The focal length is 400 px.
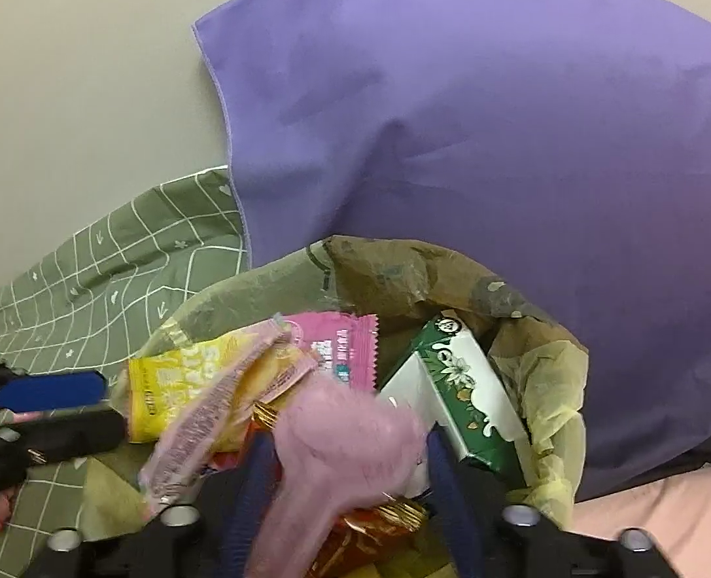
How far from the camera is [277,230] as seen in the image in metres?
0.304

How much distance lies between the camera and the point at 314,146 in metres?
0.279

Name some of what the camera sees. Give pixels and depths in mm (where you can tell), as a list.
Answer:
- purple pillow (545,173): 246 mm
- blurred pink wrapper (323,474)
- green checked sheet (101,265): 407 mm

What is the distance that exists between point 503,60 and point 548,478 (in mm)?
252

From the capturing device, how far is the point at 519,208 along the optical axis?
25.7cm

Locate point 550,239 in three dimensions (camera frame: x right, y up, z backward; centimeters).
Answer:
(13.8, 3.8, -26.4)

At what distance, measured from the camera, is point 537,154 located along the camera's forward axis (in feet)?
0.793

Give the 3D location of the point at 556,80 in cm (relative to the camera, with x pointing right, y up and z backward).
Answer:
(13.6, 14.7, -22.6)

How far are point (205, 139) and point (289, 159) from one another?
0.158m

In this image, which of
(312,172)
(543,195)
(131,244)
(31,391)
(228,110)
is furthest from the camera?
(131,244)

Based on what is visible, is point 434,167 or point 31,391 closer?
point 31,391

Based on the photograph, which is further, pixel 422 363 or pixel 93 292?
pixel 93 292

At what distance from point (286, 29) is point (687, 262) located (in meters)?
0.385

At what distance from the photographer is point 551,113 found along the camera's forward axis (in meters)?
0.232

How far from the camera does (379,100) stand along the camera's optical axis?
248 millimetres

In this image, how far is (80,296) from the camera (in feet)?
1.445

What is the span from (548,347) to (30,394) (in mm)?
223

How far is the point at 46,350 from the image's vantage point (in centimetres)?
41.4
